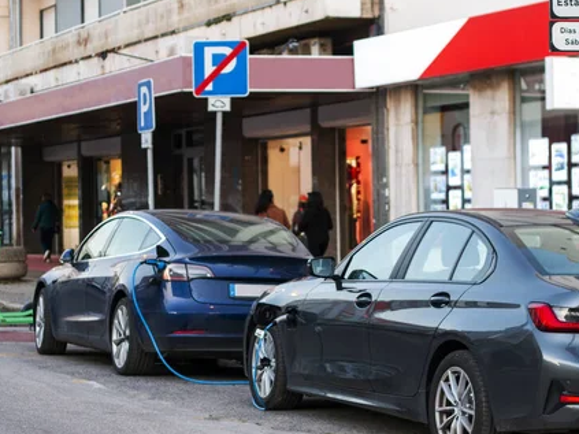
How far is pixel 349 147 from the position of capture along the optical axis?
82.9 feet

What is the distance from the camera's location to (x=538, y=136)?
19467 mm

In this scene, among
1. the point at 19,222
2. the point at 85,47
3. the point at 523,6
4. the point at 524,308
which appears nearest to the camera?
the point at 524,308

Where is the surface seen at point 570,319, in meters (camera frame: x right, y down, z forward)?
(1.45, 0.53, 7.71)

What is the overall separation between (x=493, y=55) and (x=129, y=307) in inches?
311

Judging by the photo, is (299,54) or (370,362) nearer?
(370,362)

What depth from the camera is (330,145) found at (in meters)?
25.5

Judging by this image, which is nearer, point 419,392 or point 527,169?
point 419,392

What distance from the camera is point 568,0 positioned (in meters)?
6.85

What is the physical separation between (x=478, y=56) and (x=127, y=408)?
9.97 metres

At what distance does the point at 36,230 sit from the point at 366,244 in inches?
1207

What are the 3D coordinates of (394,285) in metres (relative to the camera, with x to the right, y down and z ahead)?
(0.65, 0.42, 9.22)

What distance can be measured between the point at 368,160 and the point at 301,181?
2.30 metres

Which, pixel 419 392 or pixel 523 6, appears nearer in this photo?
pixel 419 392

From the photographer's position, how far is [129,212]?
14.1m

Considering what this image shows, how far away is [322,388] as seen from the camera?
393 inches

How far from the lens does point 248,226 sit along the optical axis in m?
13.6

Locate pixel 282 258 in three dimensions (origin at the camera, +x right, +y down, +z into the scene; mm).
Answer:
(-58, 351, 12818)

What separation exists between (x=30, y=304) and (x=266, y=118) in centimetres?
1128

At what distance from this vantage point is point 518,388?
25.7 ft

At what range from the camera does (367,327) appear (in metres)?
9.32

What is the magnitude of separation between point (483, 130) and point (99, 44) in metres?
13.4

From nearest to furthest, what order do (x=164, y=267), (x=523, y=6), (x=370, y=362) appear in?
(x=370, y=362) < (x=164, y=267) < (x=523, y=6)
